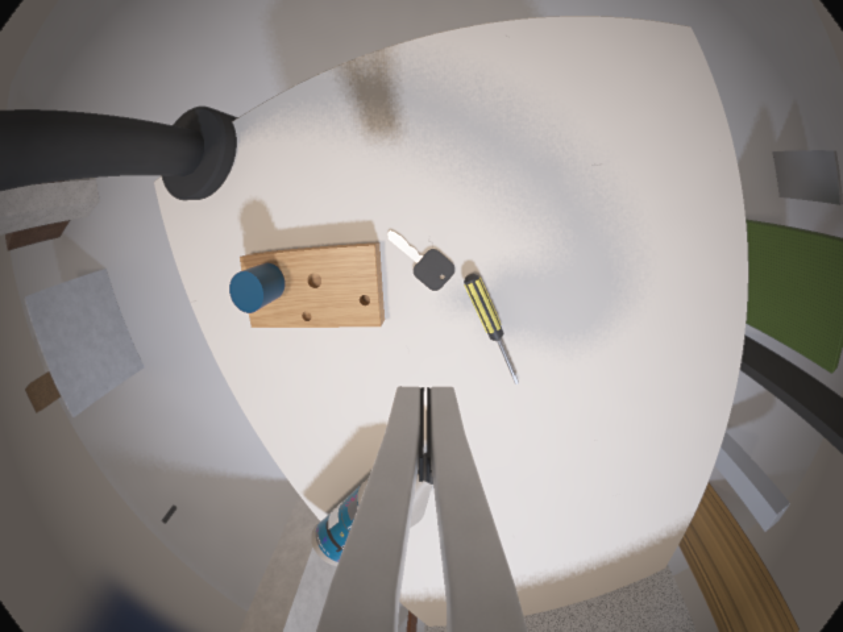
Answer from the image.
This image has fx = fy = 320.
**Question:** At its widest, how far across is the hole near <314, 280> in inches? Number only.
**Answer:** 0.5

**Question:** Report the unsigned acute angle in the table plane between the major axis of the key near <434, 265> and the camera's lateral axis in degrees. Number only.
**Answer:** 41

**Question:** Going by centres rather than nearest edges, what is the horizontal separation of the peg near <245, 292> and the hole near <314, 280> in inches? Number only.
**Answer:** 1.7

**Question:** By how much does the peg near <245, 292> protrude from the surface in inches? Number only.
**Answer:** 1.4

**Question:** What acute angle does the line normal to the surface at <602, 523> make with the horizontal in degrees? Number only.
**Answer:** 90

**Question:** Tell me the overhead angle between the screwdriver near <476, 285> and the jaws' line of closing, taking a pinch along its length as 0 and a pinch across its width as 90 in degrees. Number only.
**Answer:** 63

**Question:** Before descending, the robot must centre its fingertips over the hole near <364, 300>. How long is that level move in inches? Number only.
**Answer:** 2.1

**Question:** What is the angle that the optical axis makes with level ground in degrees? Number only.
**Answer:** 71

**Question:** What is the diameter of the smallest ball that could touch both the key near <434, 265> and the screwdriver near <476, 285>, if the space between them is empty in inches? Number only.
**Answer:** 0.3

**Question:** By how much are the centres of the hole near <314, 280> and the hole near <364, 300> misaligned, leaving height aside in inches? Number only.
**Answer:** 1.7

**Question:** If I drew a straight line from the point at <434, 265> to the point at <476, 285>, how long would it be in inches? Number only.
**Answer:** 1.4

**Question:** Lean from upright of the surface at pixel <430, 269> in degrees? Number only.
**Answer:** 90

